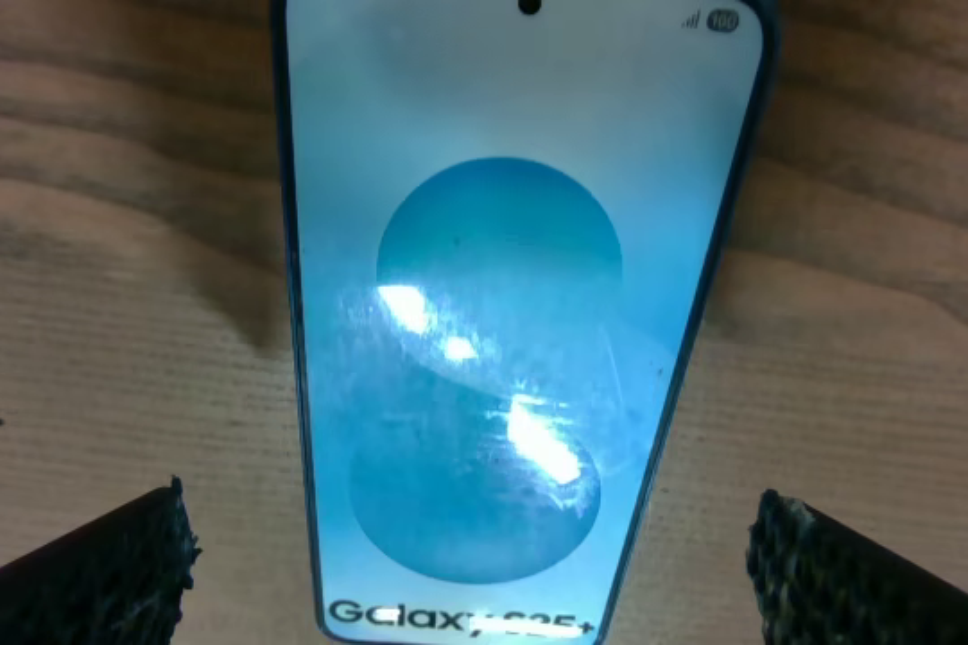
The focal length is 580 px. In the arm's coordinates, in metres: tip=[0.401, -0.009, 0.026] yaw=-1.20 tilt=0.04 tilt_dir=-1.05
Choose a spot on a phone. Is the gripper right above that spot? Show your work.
Phone: at (518, 131)
Where the gripper would land: (471, 431)
Gap right in the picture ≈ 0.007 m
Gap up in the picture ≈ 0.059 m
Picture right, in the arm's axes = (cos(yaw), sin(yaw)) = (cos(-1.20), sin(-1.20)) = (0.362, -0.932)
Picture up, in the arm's axes = (-sin(yaw), cos(yaw)) = (0.932, 0.362)
Move = gap right · picture right + gap up · picture up = 0.007 · (0.362, -0.932) + 0.059 · (0.932, 0.362) = (0.058, 0.015) m
Target = tip + move = (0.401, -0.009) + (0.058, 0.015) = (0.459, 0.006) m
Length of the move = √(0.058² + 0.015²) = 0.060 m
Lined up (within 0.02 m)? 0.060 ≥ 0.02, so no
